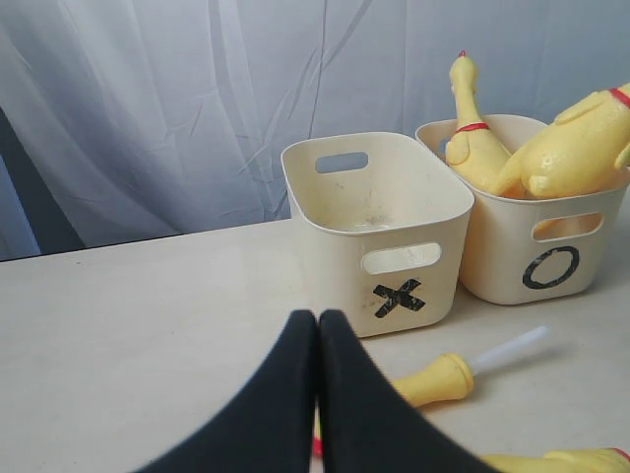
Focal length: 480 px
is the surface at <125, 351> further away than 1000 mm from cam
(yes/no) No.
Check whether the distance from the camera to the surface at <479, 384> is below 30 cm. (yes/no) No.
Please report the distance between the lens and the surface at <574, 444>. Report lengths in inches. It's roughly 16.0 in from the lens.
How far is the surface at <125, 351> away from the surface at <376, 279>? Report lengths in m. Straight line: 0.283 m.
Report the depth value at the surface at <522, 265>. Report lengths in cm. Around 51.5 cm.
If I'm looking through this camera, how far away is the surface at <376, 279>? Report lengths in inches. 18.5 in, roughly.
